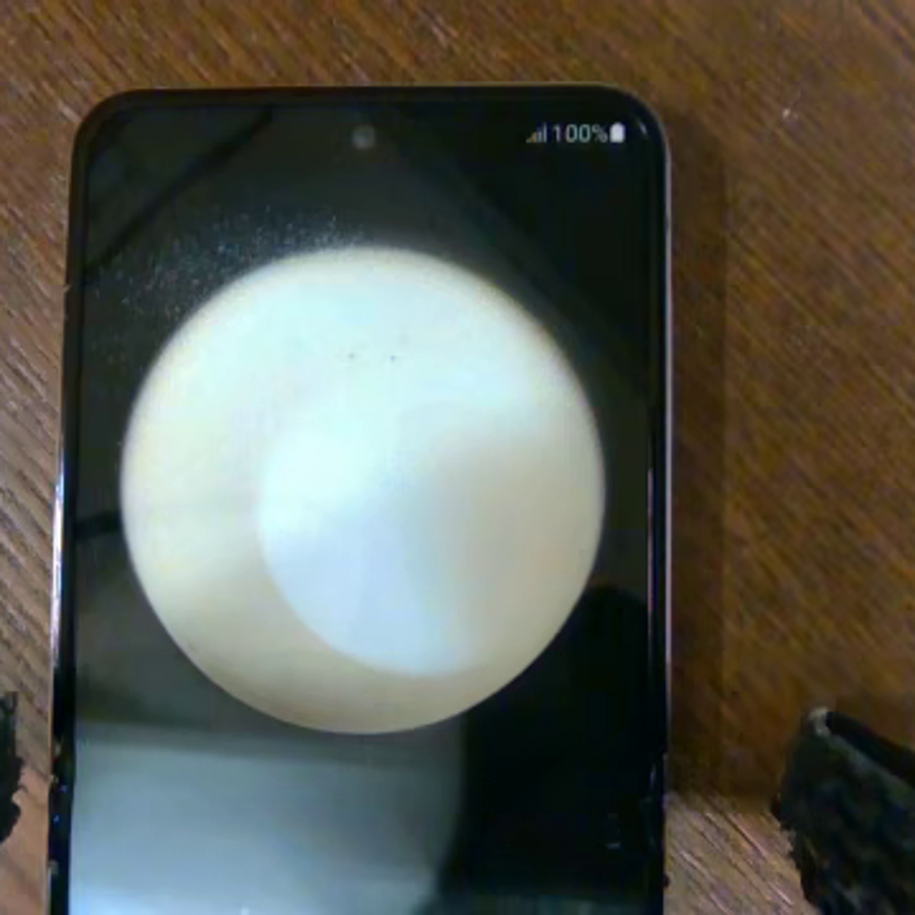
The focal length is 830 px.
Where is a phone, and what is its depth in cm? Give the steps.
Location: (359, 573)
Edges: (59, 500), (667, 500)
Apparent span = 667 − 59 = 608 px
True span ≈ 7.3 cm
Distance = focal length × true span ÷ apparent span = 830 × 7.3 ÷ 608 = 10.0 cm
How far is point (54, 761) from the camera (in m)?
0.10
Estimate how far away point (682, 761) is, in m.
0.10
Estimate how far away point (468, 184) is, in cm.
9.9
